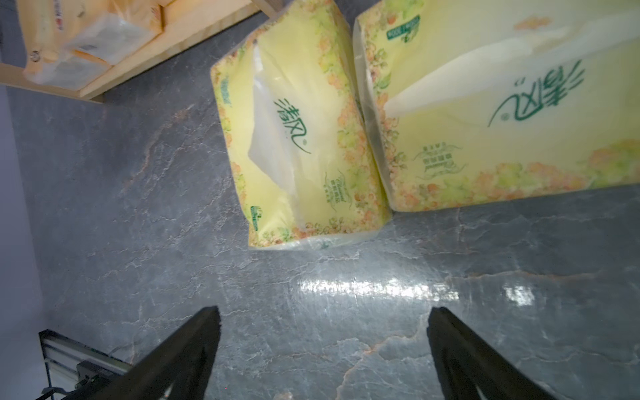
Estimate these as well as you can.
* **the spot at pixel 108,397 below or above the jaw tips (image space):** Below.
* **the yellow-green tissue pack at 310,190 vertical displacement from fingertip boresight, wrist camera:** Up by 36 millimetres.
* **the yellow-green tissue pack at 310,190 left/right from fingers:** Left by 11 millimetres.
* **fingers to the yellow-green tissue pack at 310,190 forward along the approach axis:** 47 millimetres.
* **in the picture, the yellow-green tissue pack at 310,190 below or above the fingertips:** Above.
